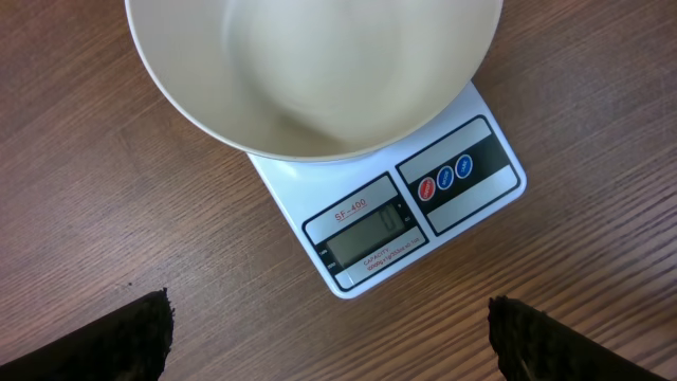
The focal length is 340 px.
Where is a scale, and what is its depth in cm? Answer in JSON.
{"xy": [377, 206], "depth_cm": 22.8}
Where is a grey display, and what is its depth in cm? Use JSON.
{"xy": [379, 228], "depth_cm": 22.9}
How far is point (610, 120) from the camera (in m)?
0.24
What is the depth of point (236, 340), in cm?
25.0
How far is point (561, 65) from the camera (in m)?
0.25
